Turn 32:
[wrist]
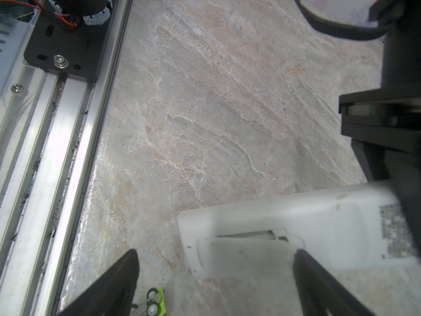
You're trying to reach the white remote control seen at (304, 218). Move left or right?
right
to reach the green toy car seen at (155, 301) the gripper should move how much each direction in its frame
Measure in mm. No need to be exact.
left by 59 mm, then down by 111 mm, then forward by 36 mm
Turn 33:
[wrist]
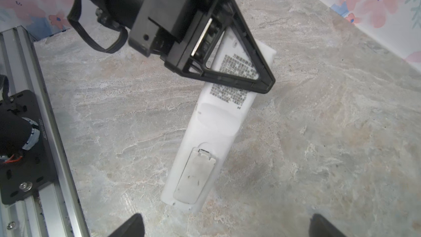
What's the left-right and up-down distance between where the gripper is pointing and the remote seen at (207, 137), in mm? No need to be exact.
left by 17 mm, then up by 5 mm
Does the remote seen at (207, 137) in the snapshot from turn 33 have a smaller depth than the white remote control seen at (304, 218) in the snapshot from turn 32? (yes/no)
no
